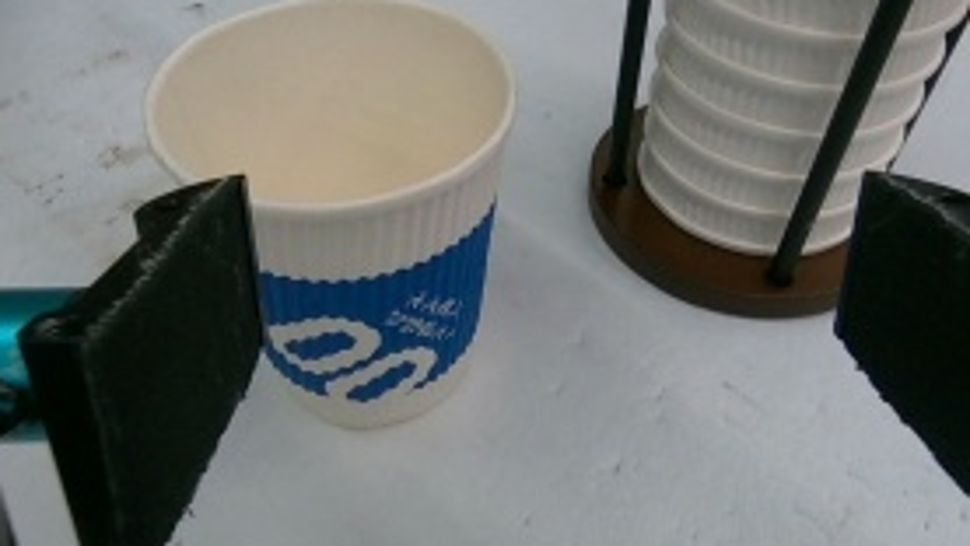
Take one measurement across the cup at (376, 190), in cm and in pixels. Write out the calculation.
Actual size: about 9.9 cm
Opposite edges: (275, 8), (468, 357)
Apparent size = sqrt((468 - 275)^2 + (357 - 8)^2) = 399 px
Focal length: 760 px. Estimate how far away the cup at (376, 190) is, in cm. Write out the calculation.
Depth = focal length * actual size / apparent size = 760 * 9.9 / 399 = 18.9 cm
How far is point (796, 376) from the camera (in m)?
0.22
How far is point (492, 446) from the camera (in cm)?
20.3
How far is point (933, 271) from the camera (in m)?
0.09
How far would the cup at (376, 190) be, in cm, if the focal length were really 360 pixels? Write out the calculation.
Depth = focal length * actual size / apparent size = 360 * 9.9 / 399 = 8.9 cm
